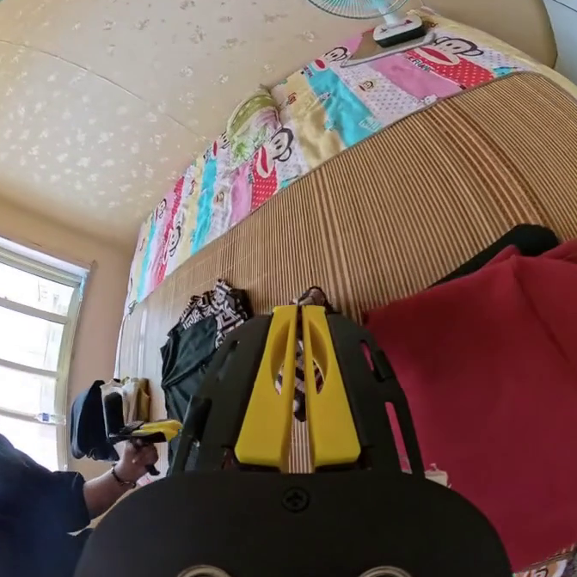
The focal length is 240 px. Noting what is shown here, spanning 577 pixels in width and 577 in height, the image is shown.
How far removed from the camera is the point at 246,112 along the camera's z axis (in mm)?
853

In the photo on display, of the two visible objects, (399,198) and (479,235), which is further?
(399,198)

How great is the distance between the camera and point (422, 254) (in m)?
0.328

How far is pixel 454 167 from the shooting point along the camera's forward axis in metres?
0.325

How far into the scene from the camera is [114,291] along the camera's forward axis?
1.742m

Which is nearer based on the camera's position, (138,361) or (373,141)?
(373,141)

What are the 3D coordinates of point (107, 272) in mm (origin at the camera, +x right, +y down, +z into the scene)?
(-1552, -179, 1746)

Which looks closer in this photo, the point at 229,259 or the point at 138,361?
the point at 229,259

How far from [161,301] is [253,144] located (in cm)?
72.8

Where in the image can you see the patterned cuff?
(300, 374)

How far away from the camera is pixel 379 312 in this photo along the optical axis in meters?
0.256

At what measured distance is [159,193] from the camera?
1.477 metres

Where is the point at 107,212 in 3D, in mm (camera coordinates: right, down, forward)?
(-1413, -626, 1542)

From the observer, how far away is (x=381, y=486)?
0.133 feet

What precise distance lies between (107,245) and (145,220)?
52.8 centimetres

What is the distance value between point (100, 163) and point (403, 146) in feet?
5.587

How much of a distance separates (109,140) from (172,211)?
63.4 cm

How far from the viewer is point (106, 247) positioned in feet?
5.866
